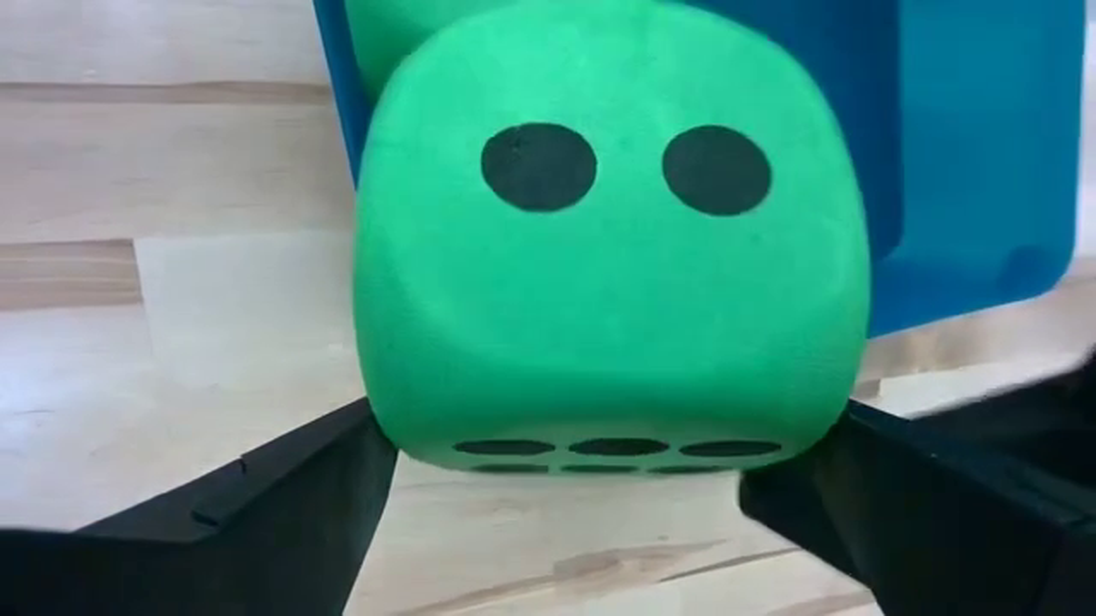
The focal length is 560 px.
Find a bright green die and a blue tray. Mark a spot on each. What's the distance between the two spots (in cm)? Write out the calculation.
Bright green die: at (610, 296), depth ≈ 6.4 cm
Blue tray: at (949, 76), depth ≈ 23.6 cm
Offset in the image plane ≈ 19.2 cm
Depth offset = 23.6 - 6.4 = 17.2 cm
Straight-line distance = sqrt(offset in the image plane^2 + depth offset^2) = sqrt(19.2^2 + 17.2^2) = 25.8 cm
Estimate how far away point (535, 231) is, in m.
0.065
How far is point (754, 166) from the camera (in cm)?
6.7
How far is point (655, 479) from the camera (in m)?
0.258
